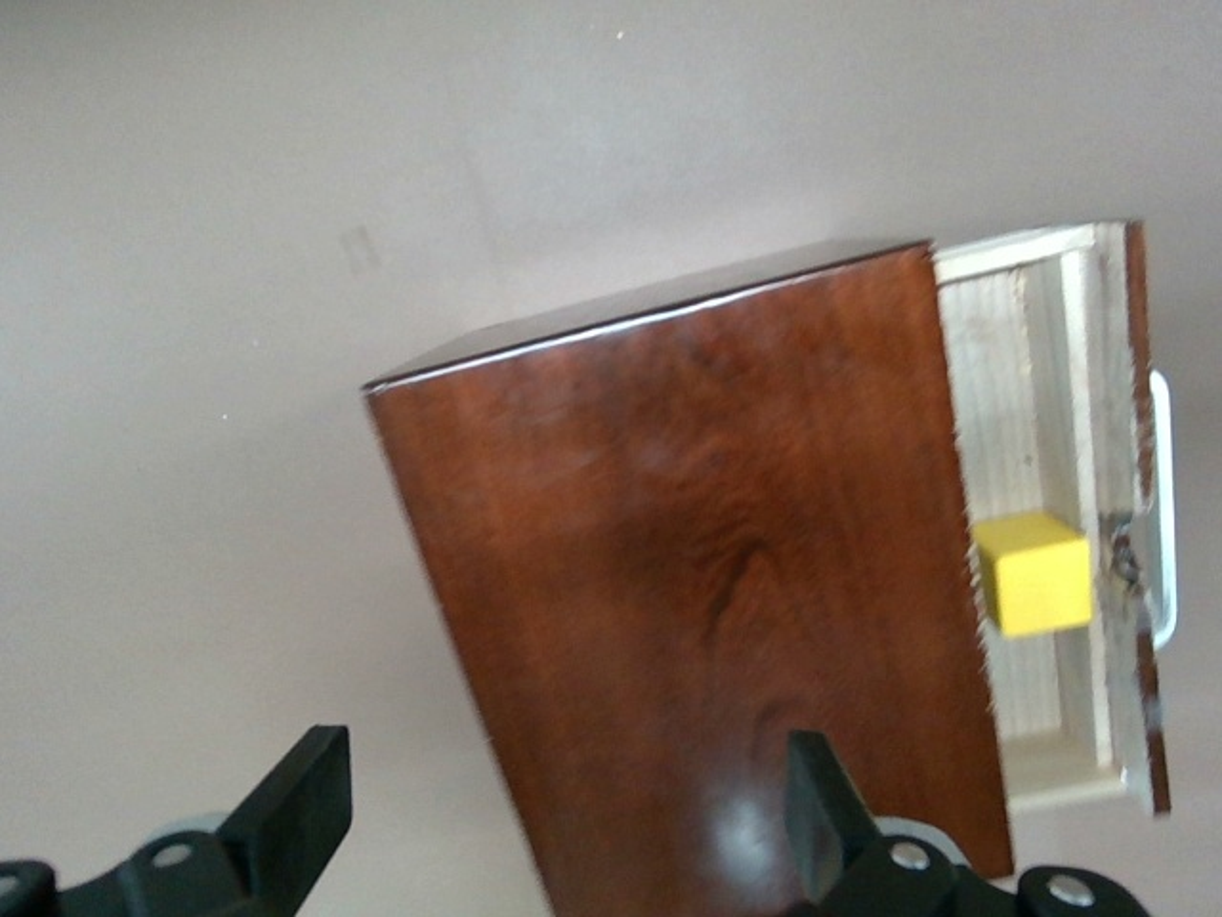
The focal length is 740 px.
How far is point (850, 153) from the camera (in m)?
0.487
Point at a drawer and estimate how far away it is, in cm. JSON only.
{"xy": [1041, 344], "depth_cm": 38.5}
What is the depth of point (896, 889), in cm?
9.6
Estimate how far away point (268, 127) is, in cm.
49.5
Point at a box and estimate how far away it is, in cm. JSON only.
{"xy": [707, 612], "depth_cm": 35.5}
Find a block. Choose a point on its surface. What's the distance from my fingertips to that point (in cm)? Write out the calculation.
Where the fingertips would meet: pixel (570, 746), depth: about 16.4 cm
Block: pixel (1032, 570), depth: about 38.3 cm
Forward = object depth - fingertip depth = 38.3 - 16.4 = 21.9 cm
Right of the fingertips: about 22.6 cm
Down from the fingertips: about -0.8 cm
Distance = sqrt(forward^2 + right^2 + down^2) = sqrt(21.9^2 + 22.6^2 + (-0.8)^2) = 31.5 cm
